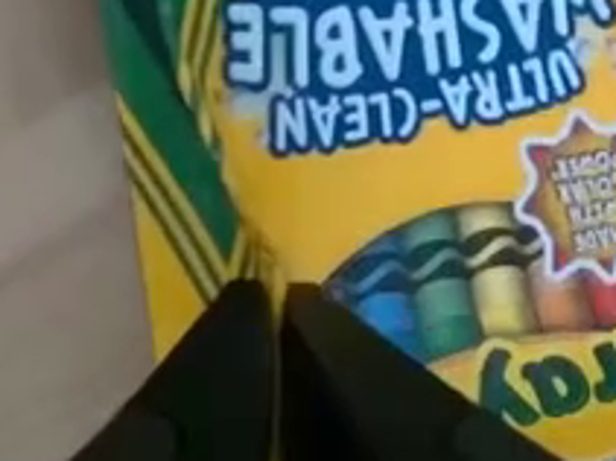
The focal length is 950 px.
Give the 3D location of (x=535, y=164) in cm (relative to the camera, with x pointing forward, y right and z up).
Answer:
(11.8, 2.7, 0.8)

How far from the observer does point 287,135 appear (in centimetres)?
10.8

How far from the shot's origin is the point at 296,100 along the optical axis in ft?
0.36

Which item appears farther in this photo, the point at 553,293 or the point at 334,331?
the point at 553,293

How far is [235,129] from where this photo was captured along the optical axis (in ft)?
0.35

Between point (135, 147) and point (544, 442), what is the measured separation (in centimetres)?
5.9

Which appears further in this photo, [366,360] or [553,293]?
[553,293]

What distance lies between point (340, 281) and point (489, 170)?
0.02m

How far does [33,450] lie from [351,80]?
0.06 metres

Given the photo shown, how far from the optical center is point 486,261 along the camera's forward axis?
116 mm

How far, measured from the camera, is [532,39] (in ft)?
0.39

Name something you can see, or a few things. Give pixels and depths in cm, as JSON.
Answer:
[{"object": "flat green-and-yellow cardboard crayon box", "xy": [433, 62], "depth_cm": 11.4}]

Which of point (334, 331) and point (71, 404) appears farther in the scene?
point (71, 404)

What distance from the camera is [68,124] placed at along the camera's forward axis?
0.12 meters

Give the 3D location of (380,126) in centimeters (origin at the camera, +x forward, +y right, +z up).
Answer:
(11.2, 0.8, 1.2)

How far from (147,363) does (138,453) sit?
0.193 ft

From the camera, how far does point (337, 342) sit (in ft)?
0.29

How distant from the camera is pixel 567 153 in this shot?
0.12 metres
